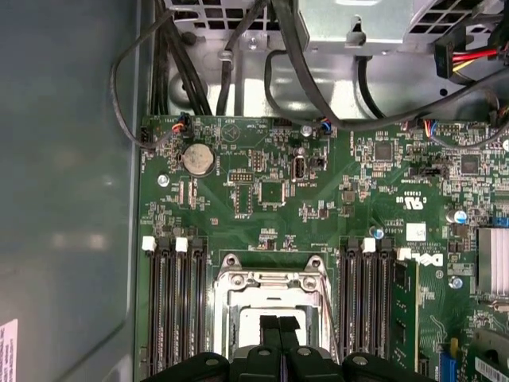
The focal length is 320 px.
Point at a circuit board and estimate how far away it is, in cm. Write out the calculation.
Location: (267, 191)
Edges: (139, 248), (477, 250)
Span in the image = √((477 - 139)² + (250 - 248)²) = 338 px
Actual span ≈ 21.9 cm
Depth = focal length × actual span / span in the image = 320 × 21.9 / 338 = 20.7 cm
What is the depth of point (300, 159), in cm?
19.8
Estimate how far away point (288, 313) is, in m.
0.198
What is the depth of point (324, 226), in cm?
20.8
